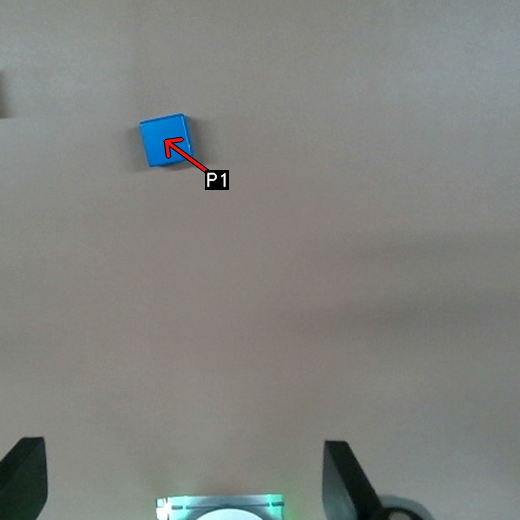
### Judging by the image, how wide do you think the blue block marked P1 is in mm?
53 millimetres

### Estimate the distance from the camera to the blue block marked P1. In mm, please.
523 millimetres

